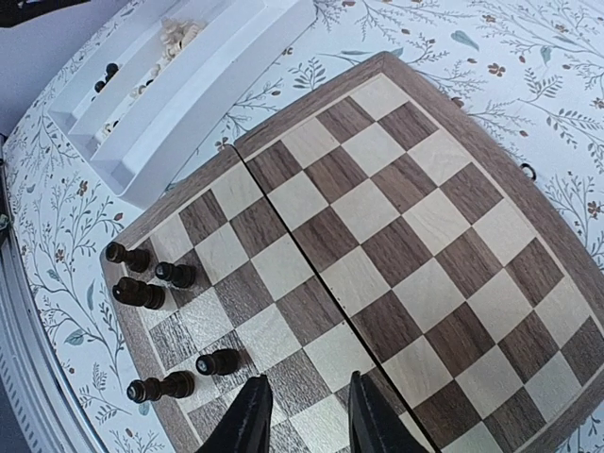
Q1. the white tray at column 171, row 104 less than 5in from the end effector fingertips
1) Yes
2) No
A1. 2

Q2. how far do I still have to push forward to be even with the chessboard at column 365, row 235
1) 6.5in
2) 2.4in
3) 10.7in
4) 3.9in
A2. 4

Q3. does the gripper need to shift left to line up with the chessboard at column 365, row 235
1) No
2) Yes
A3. 1

